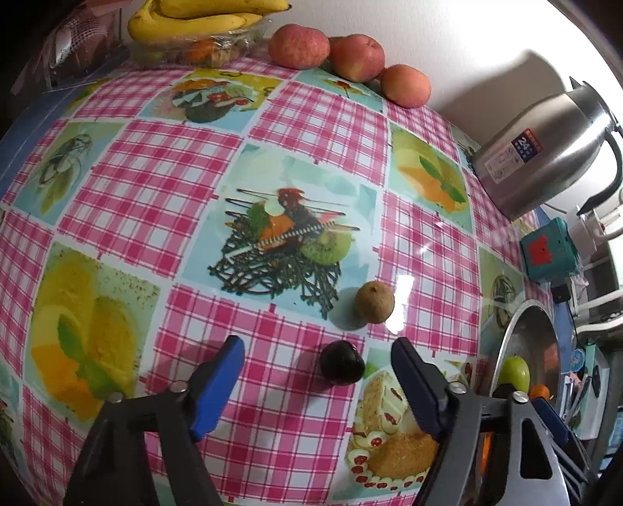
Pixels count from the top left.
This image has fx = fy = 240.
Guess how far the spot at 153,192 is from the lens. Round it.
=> 13 cm.
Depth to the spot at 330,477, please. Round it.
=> 11 cm.
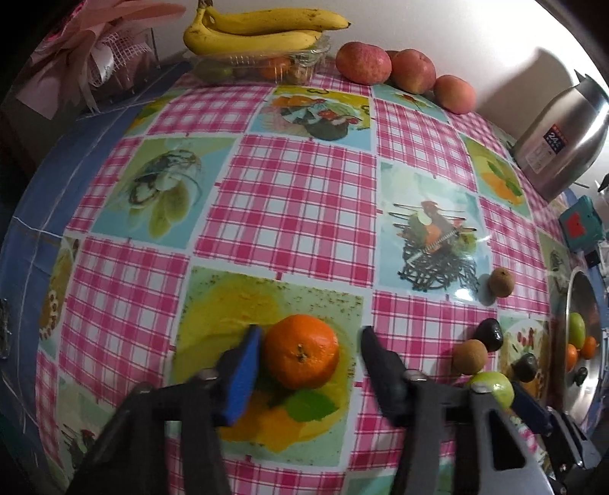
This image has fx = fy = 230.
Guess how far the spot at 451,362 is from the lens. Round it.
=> 13 cm.
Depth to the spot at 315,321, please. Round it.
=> 11 cm.
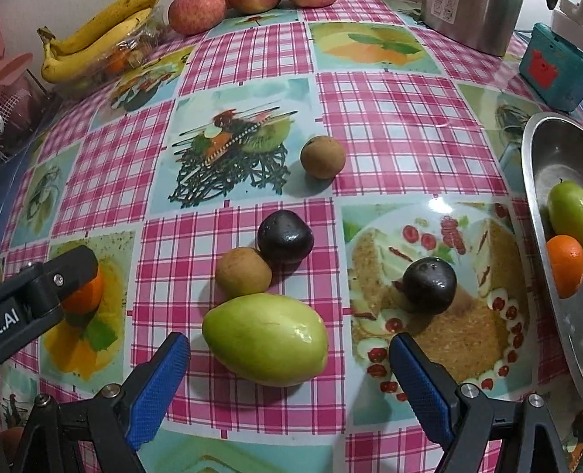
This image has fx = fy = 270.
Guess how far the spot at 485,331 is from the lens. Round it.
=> 11 cm.
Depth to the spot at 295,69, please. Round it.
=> 19 cm.
